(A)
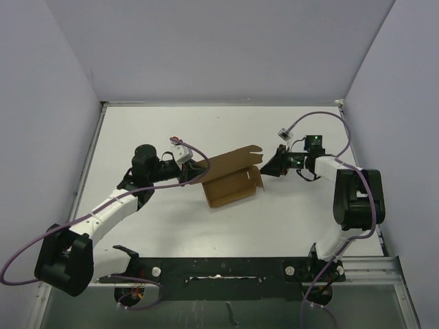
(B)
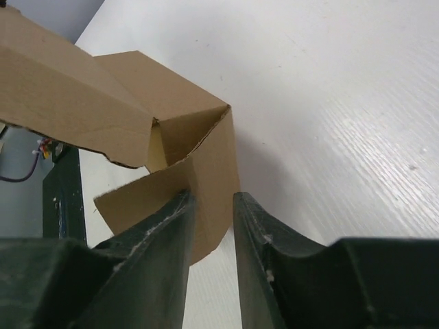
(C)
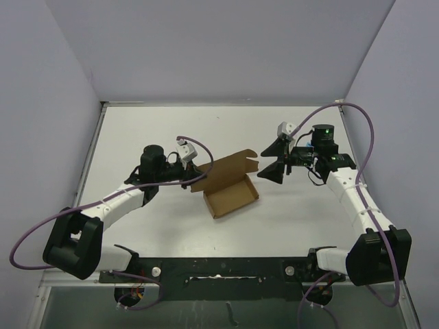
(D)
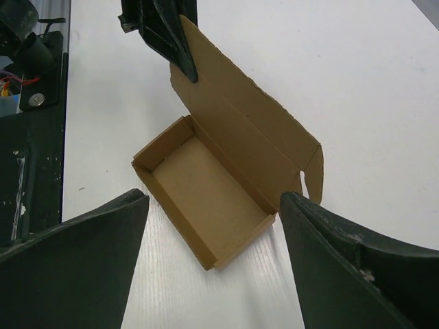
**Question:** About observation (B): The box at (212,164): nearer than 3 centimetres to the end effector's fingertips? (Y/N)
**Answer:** Y.

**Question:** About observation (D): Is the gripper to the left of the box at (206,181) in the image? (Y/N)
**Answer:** N.

